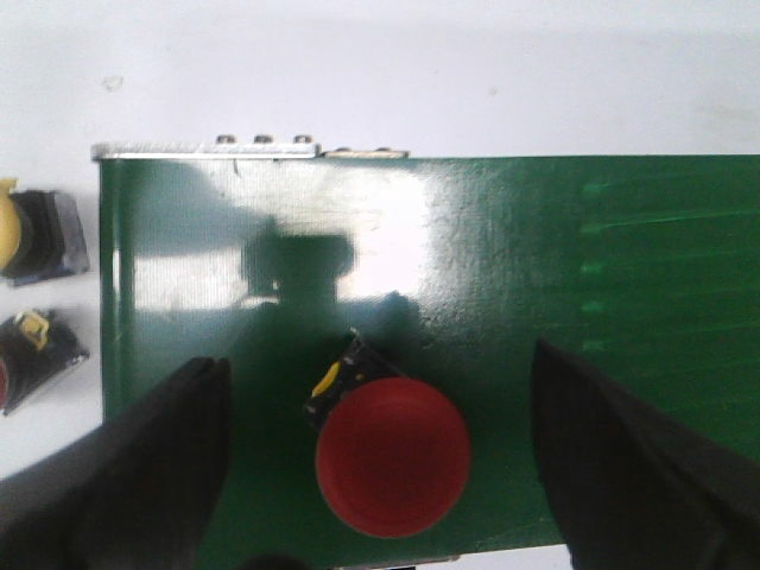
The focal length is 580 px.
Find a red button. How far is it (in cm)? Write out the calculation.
Pixel: (394, 442)
Edge pixels: (316, 457), (469, 457)
Size in pixels = 469 - 316 = 153 px
Real size ≈ 4.3 cm
Distance from the camera = focal length · real size / size in pixels = 580 · 4.3 / 153 = 16.3 cm
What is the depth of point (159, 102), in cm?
26.9
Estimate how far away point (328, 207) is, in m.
0.212
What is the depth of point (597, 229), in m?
0.224
